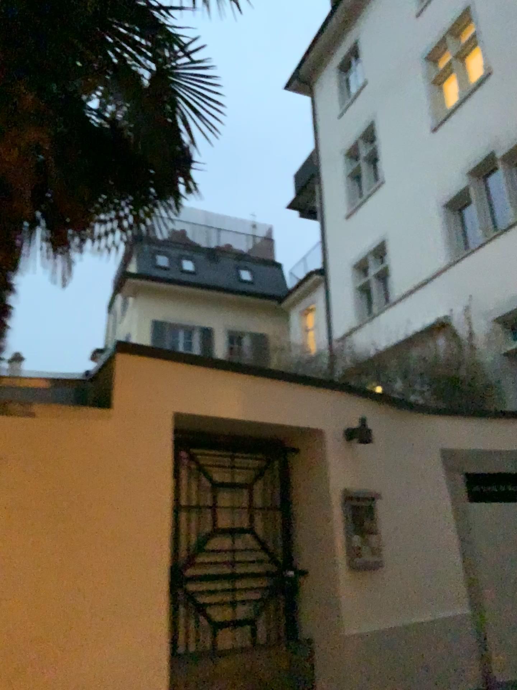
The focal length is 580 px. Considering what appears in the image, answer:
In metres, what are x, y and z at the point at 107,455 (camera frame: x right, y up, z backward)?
(-0.91, -0.72, -3.53)

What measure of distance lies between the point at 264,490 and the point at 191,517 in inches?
26.9

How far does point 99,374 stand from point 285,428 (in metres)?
1.56

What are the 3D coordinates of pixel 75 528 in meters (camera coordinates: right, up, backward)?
(-1.04, -1.09, -3.31)

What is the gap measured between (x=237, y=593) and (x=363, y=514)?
3.72ft

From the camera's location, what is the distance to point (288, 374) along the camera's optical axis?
15.4 ft

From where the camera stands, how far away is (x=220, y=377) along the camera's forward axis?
4207 millimetres

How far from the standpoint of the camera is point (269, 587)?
14.5ft

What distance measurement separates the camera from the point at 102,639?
319 centimetres

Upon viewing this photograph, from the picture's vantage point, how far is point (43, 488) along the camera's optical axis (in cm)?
329

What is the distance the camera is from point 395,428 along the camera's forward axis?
193 inches

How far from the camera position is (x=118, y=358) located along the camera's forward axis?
3850 millimetres

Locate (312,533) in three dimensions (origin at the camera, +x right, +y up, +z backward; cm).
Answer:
(44, -156, -459)

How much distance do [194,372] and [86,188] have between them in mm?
1472

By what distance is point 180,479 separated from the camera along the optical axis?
425 cm

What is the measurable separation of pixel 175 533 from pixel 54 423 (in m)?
1.27

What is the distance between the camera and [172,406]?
3875 millimetres

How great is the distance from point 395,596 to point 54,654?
2582mm
